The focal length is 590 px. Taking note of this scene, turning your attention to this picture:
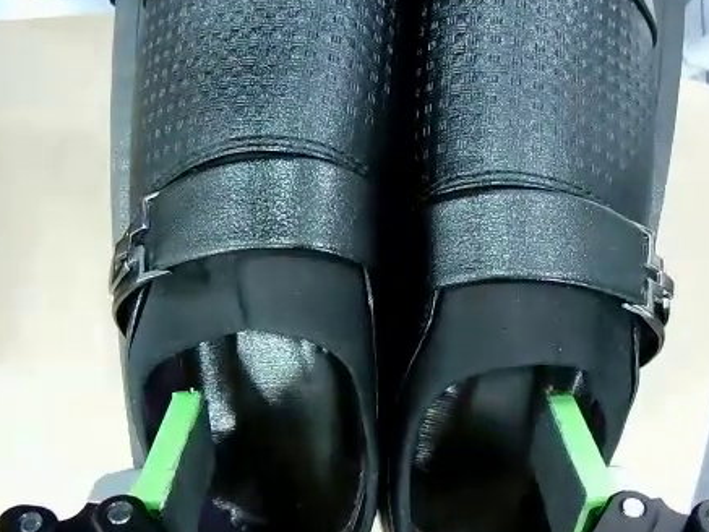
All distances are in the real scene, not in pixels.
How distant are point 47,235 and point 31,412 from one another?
0.107 metres

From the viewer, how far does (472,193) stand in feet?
0.406

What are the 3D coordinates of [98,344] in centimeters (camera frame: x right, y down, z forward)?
(-14.3, 4.5, 30.6)

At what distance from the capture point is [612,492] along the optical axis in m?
0.101

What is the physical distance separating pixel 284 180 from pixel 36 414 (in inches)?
11.00

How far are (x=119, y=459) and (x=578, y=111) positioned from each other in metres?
0.302

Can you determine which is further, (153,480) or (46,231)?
(46,231)

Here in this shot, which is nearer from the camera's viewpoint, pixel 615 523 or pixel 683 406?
pixel 615 523

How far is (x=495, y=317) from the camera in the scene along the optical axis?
4.57 inches

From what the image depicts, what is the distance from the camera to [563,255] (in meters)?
0.116

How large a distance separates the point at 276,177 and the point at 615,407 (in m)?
0.091

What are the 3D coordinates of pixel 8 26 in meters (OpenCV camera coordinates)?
(-0.214, -0.146, 0.298)

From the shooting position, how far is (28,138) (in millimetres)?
301

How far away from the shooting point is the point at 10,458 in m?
0.310

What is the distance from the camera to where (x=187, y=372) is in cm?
13.6

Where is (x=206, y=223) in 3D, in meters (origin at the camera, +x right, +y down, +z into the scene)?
(-0.031, -0.009, 0.119)

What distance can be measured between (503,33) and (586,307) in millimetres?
65

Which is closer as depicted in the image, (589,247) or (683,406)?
(589,247)

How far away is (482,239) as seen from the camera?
0.120 meters

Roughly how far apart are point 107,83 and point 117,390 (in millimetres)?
172

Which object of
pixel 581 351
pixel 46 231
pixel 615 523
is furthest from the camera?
pixel 46 231

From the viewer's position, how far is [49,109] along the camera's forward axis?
300 mm

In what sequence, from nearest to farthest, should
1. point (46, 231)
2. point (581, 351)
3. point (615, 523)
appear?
point (615, 523)
point (581, 351)
point (46, 231)
